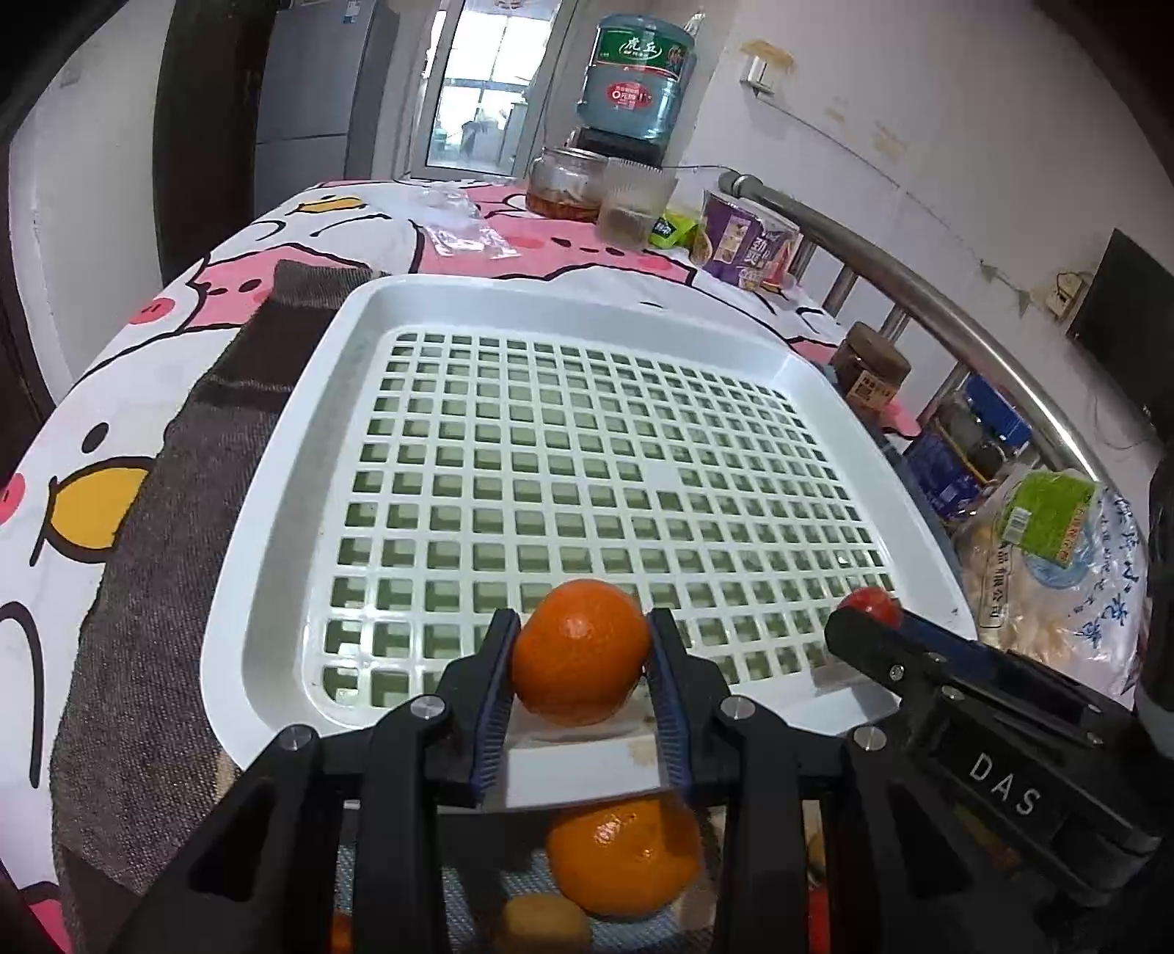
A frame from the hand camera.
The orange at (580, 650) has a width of 30mm.
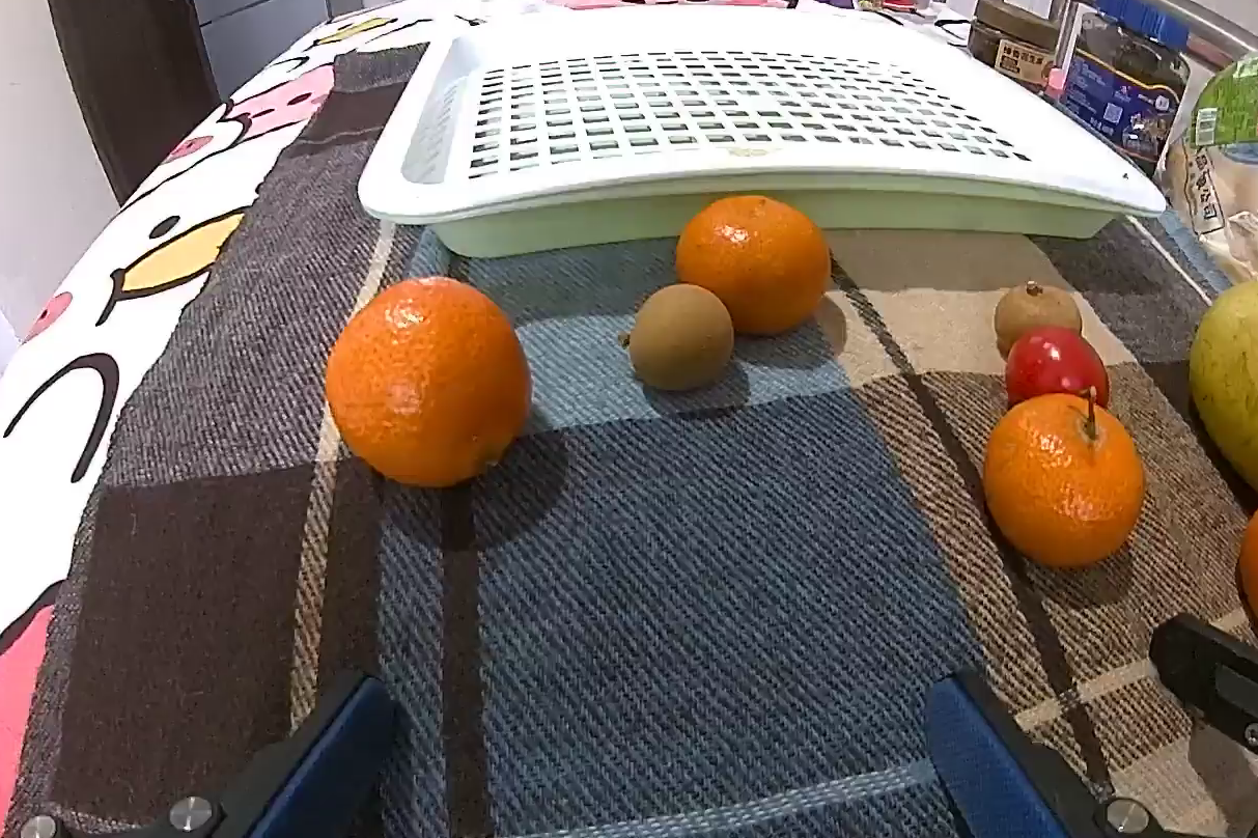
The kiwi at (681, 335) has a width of 26mm.
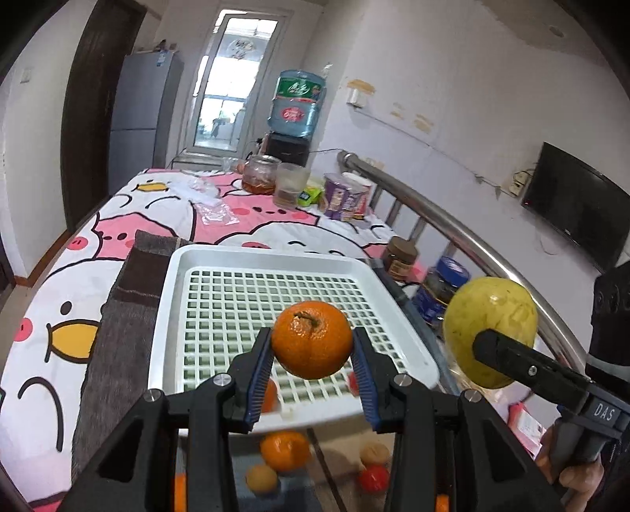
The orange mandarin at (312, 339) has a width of 37mm.
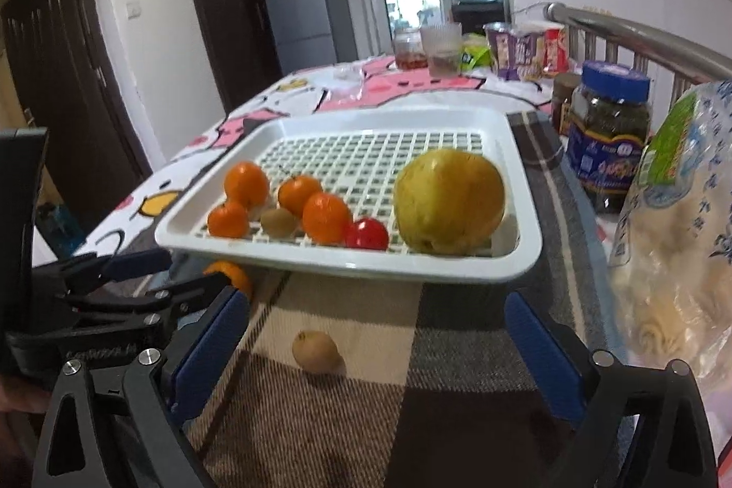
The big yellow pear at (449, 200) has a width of 68mm.
